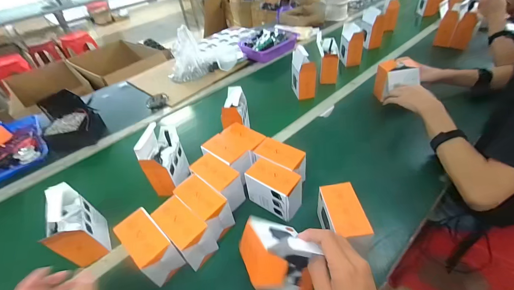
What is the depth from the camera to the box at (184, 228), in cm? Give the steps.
Opposite edges: (165, 201), (209, 257)
Physical size across the view ≈ 14.6 cm
Size in the image = √((209 − 165)² + (257 − 201)²) = 71 px
Focal length ≈ 240 px
Depth = focal length × physical size / size in the image = 240 × 14.6 / 71 = 49.4 cm
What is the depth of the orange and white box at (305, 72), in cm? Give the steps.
Opposite edges: (302, 45), (302, 100)
Physical size across the view ≈ 20.4 cm
Size in the image = 100 − 45 = 55 px
Depth = focal length × physical size / size in the image = 240 × 20.4 / 55 = 89.0 cm
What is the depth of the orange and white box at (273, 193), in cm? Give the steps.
Opposite edges: (246, 171), (301, 204)
Physical size across the view ≈ 14.5 cm
Size in the image = √((301 − 246)² + (204 − 171)²) = 64 px
Depth = focal length × physical size / size in the image = 240 × 14.5 / 64 = 54.4 cm
